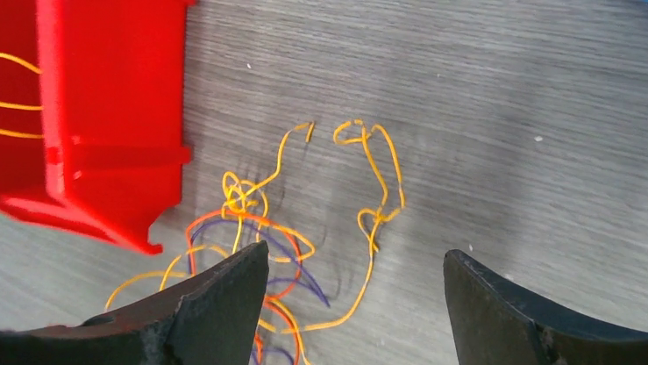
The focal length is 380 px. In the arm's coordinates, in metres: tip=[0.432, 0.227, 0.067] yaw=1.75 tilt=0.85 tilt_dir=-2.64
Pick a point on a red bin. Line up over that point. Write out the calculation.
Red bin: at (87, 182)
Going straight down, the gripper lands at: (388, 237)
Gap right in the image ≈ -0.121 m
Gap up in the image ≈ 0.028 m
Image right, in the arm's axes = (cos(yaw), sin(yaw)) = (cos(1.75), sin(1.75)) = (-0.178, 0.984)
Image up, in the arm's axes = (-sin(yaw), cos(yaw)) = (-0.984, -0.178)
Move = gap right · image right + gap up · image up = -0.121 · (-0.178, 0.984) + 0.028 · (-0.984, -0.178) = (-0.006, -0.124) m
New position = tip + move = (0.432, 0.227) + (-0.006, -0.124) = (0.426, 0.103) m
Length of the move = √((-0.006)² + (-0.124)²) = 0.124 m
Lined up already (within 0.02 m)? 0.124 ≥ 0.02, so no
